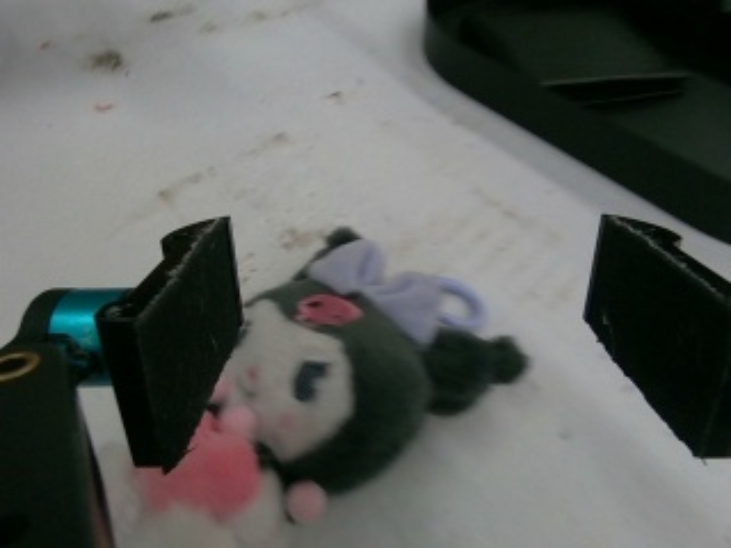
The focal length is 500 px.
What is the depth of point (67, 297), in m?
0.082
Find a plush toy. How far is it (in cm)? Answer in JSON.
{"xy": [355, 359], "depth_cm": 13.3}
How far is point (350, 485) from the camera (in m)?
0.142
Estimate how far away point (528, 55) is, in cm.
30.7
